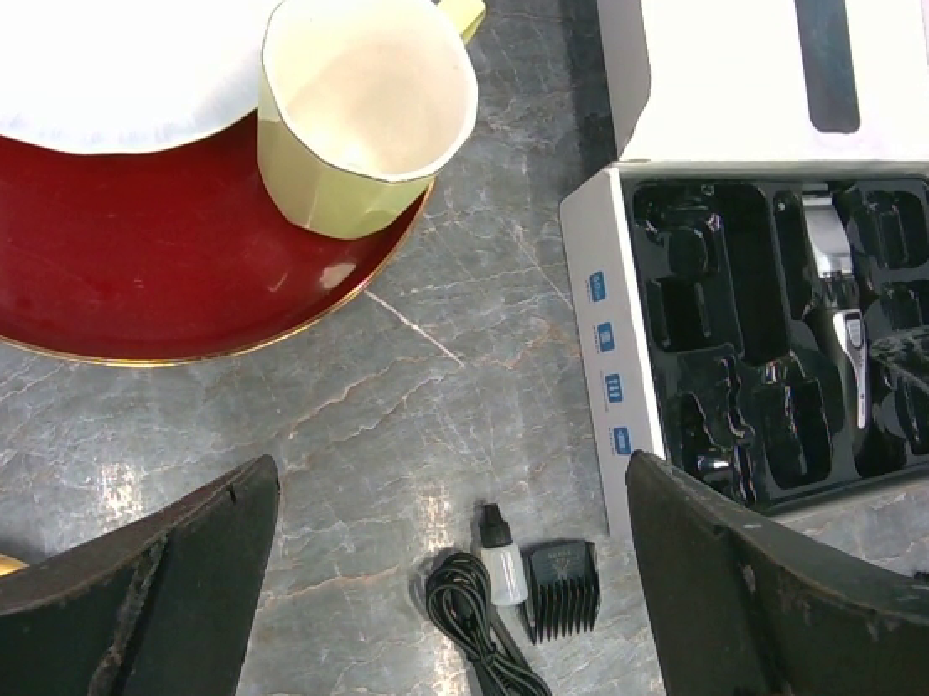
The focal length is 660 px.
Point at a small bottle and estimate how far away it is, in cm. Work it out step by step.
Pixel: (500, 552)
Edge pixels: (487, 505), (513, 604)
Span in the image = √((513 − 487)² + (604 − 505)²) = 102 px
Real span ≈ 5.4 cm
Distance from the camera = focal length × real span ÷ span in the image = 660 × 5.4 ÷ 102 = 34.9 cm
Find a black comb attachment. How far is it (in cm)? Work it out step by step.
Pixel: (562, 574)
Edge pixels: (562, 542), (562, 634)
Span in the image = 634 − 542 = 92 px
Real span ≈ 5.3 cm
Distance from the camera = focal length × real span ÷ span in the image = 660 × 5.3 ÷ 92 = 38.0 cm
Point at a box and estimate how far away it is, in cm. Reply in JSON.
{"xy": [708, 76], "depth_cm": 37.0}
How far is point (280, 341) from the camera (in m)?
0.342
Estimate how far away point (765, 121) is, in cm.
38.4
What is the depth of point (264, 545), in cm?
13.7
